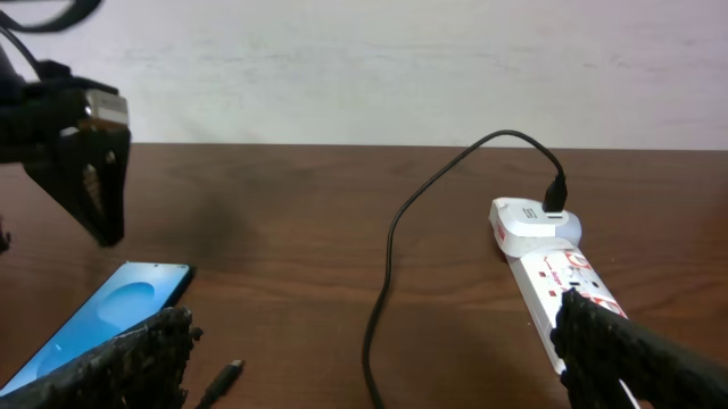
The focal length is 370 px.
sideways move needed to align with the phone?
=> Left: 7.7 inches
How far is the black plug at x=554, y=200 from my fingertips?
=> 11.1 inches
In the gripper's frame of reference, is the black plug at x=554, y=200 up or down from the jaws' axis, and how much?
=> Down: 2.3 inches
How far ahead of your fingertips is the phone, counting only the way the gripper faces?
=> 7.5 inches
